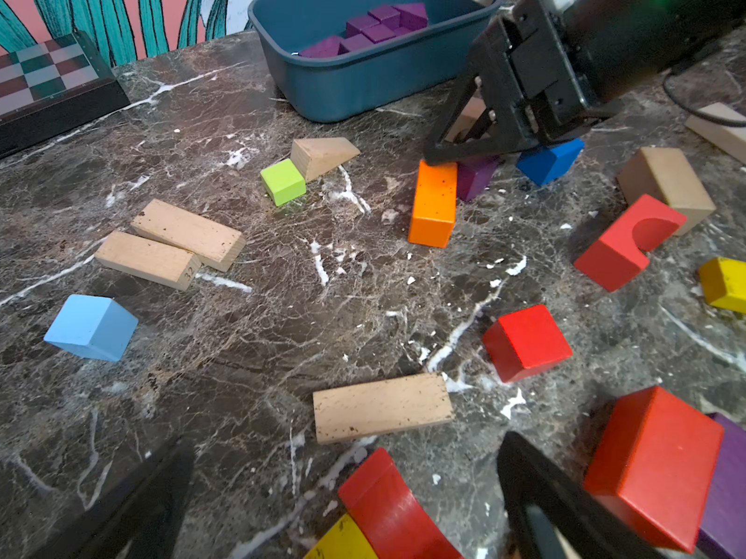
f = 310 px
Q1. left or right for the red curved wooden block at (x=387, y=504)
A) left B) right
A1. B)

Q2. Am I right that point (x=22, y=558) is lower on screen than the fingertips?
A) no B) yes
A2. B)

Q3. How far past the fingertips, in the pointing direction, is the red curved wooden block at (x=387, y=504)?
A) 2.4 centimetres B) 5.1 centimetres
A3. A)

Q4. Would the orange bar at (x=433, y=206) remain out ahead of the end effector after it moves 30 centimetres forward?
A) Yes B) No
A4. B)

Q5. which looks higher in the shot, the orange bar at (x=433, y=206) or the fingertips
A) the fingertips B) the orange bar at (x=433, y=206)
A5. B)

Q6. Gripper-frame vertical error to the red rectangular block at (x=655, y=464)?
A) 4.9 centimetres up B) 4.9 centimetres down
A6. B)

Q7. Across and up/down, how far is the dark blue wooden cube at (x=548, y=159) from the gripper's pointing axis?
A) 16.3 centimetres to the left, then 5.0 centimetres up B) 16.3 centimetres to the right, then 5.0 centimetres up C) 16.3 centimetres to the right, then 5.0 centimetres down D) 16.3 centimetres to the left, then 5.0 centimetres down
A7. B)

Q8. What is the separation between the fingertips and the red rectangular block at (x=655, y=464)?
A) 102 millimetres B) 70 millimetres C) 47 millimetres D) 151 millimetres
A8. D)

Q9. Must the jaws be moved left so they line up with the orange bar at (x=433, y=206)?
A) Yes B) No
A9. B)

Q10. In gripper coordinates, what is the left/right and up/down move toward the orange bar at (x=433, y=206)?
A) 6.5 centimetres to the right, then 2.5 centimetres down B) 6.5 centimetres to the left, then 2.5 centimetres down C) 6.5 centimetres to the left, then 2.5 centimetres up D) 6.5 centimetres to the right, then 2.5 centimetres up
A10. D)

